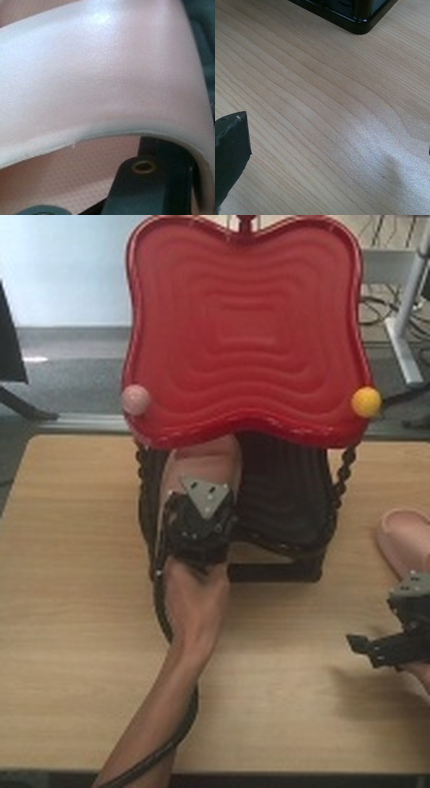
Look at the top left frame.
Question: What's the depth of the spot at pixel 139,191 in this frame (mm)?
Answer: ~68 millimetres

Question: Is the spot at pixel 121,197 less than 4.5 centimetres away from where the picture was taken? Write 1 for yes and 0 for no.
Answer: 0

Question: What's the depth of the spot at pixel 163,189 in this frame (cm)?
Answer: ~6.8 centimetres

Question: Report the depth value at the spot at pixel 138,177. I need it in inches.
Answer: ~2.9 inches

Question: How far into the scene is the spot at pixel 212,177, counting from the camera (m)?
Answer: ~0.081 metres

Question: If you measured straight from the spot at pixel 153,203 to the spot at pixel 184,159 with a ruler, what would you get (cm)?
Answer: ~2.4 centimetres

